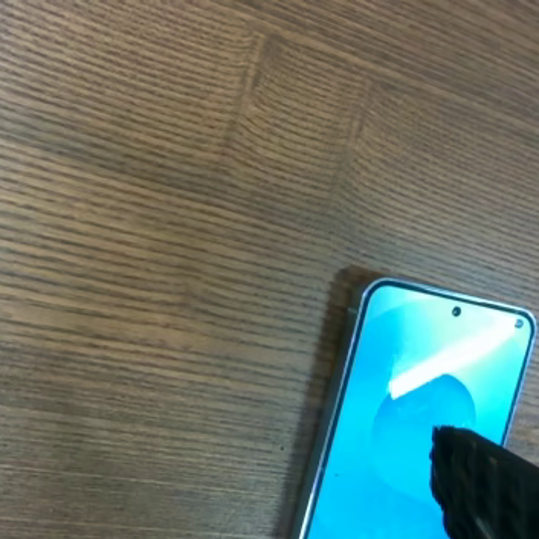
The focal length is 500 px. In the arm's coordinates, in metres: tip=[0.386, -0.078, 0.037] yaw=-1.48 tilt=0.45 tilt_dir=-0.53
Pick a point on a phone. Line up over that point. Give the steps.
Phone: pixel (438, 351)
Where the gripper would land: (158, 376)
Gap right in the image ≈ 0.090 m
Gap up in the image ≈ 0.004 m
Image right, in the arm's axes = (cos(yaw), sin(yaw)) = (cos(-1.48), sin(-1.48)) = (0.091, -0.996)
Image up, in the arm's axes = (-sin(yaw), cos(yaw)) = (0.996, 0.091)
Move = gap right × image right + gap up × image up = 0.090 × (0.091, -0.996) + 0.004 × (0.996, 0.091) = (0.012, -0.089) m
Goal = tip + move = (0.386, -0.078) + (0.012, -0.089) = (0.398, -0.167) m
Distance to move = √(0.012² + (-0.089)²) = 0.090 m
Lined up already (within 0.02 m)? 0.090 ≥ 0.02, so no
